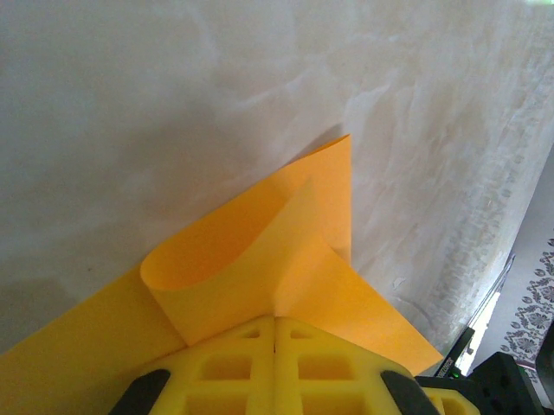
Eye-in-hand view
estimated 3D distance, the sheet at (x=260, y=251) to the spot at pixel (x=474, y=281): 35.8 cm
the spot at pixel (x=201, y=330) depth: 7.2 cm
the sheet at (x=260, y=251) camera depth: 7.6 cm
